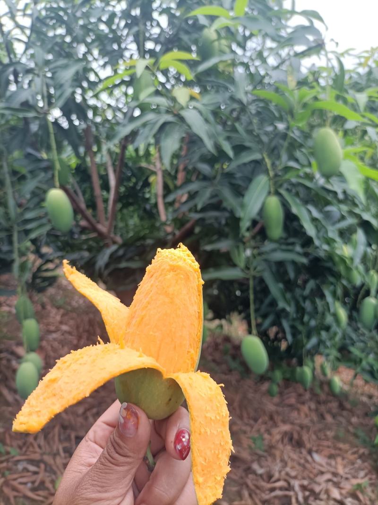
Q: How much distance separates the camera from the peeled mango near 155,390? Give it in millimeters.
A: Around 367mm.
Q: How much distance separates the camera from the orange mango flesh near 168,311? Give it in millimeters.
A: Around 374mm.
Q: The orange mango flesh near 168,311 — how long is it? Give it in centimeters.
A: I make the orange mango flesh near 168,311 about 8.6cm.
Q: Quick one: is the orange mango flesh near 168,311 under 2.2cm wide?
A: no
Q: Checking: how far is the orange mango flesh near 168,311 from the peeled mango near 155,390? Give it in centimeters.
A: Roughly 5.5cm in a straight line.
